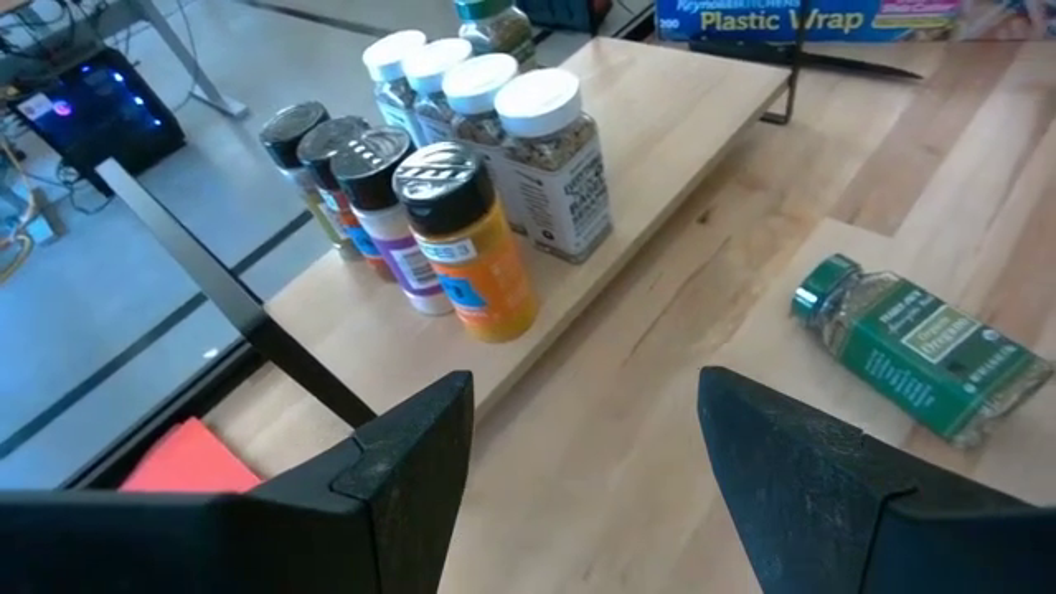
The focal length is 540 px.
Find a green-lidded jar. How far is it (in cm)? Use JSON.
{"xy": [954, 372], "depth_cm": 24.3}
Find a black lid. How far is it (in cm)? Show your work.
Location: (441, 182)
Edge pixels: (408, 205), (483, 167)
Span in the image = √((483 - 408)² + (205 - 167)²) = 84 px
Real span ≈ 3.8 cm
Distance from the camera = focal length · real span / span in the image = 540 · 3.8 / 84 = 24.4 cm
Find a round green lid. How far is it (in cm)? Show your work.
Location: (837, 264)
Edge pixels: (794, 311), (847, 259)
Span in the image = √((847 - 794)² + (311 - 259)²) = 74 px
Real span ≈ 4.0 cm
Distance from the camera = focal length · real span / span in the image = 540 · 4.0 / 74 = 29.2 cm
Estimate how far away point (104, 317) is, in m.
1.854
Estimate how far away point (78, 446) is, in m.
1.500
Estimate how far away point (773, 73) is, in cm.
41.6
